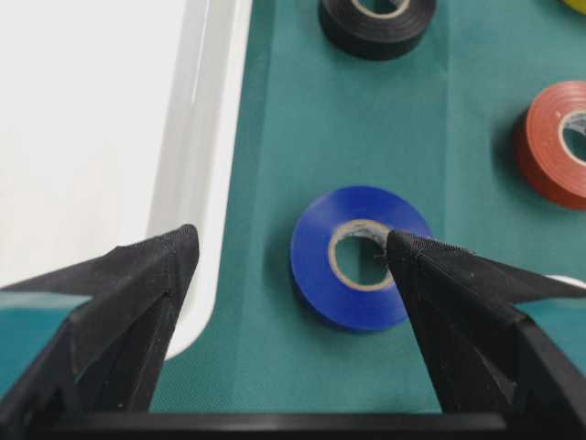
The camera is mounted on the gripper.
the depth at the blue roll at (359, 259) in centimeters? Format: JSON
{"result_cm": 30.8}

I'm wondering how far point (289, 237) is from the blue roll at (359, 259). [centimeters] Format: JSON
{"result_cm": 3.9}

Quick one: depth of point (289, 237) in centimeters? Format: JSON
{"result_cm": 30.8}

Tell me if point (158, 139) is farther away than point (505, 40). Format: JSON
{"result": false}

